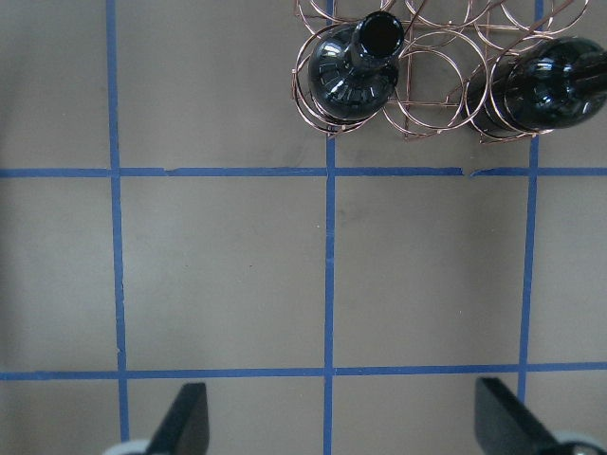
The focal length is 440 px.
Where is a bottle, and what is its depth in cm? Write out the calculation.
Pixel: (348, 94)
Opposite edges: (343, 25), (376, 111)
Apparent size = √((376 − 343)² + (111 − 25)²) = 92 px
Real size ≈ 6.8 cm
Depth = focal length × real size / apparent size = 440 × 6.8 / 92 = 32.5 cm
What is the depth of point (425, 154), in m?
0.505
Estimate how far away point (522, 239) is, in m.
0.520
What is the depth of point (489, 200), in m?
0.513
